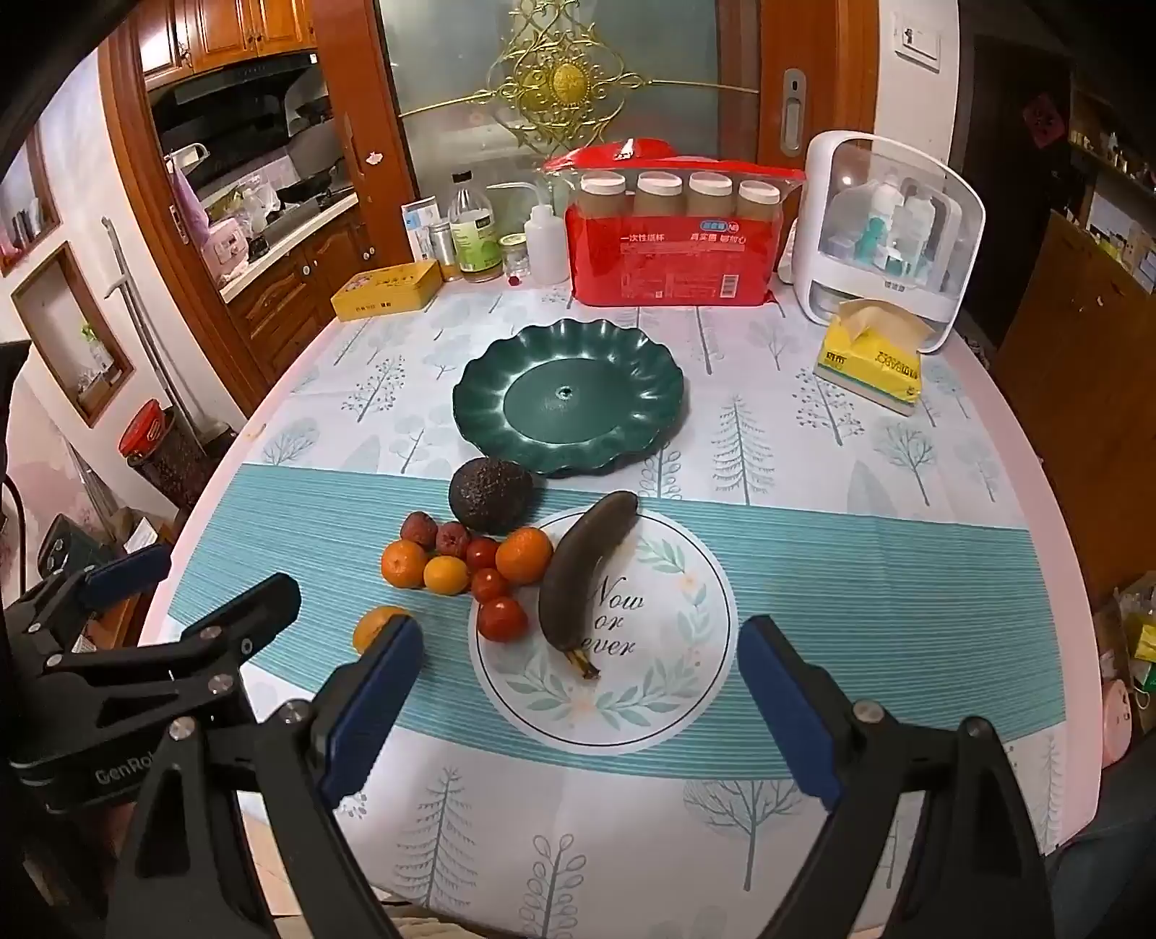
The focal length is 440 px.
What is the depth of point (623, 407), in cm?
44.2
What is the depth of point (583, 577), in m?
0.316
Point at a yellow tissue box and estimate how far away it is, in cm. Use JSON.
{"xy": [868, 353], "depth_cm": 40.8}
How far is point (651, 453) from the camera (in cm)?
41.3
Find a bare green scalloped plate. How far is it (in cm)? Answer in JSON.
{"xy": [571, 396], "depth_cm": 46.0}
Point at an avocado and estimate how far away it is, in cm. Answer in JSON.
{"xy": [491, 490], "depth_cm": 33.9}
